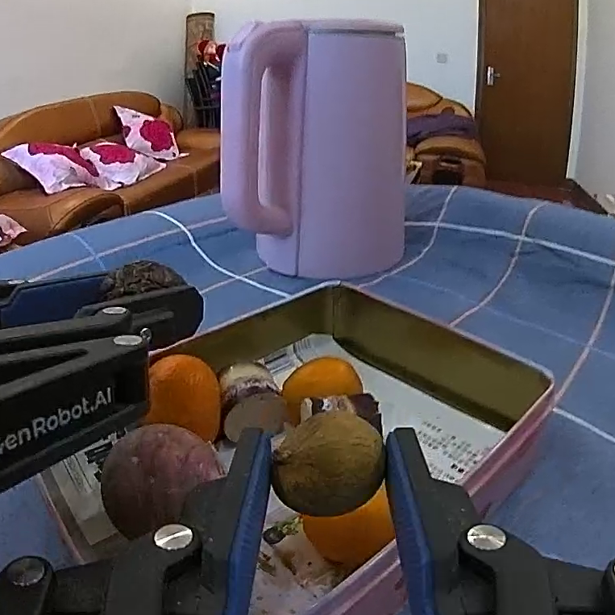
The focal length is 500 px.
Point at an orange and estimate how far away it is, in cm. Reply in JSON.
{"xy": [180, 386], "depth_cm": 20.9}
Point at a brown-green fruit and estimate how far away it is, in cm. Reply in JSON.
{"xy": [328, 466], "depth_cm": 11.2}
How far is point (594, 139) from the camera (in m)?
3.351
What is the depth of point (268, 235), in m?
0.391
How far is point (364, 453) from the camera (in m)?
0.113
